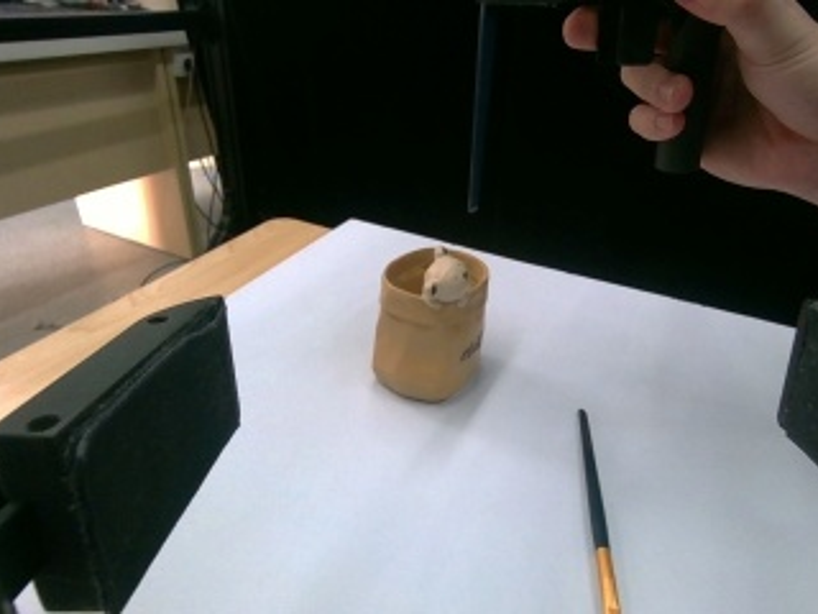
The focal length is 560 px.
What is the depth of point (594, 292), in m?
0.52
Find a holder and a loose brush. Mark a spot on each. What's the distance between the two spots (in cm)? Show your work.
Holder: pixel (428, 328), depth ≈ 34.6 cm
Loose brush: pixel (596, 505), depth ≈ 30.3 cm
Gap across the image ≈ 13.4 cm
Depth gap = 34.6 - 30.3 = 4.3 cm
Distance = √(gap across the image² + depth gap²) = √(13.4² + 4.3²) = 14.1 cm
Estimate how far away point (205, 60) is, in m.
1.38
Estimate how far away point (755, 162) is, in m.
0.29
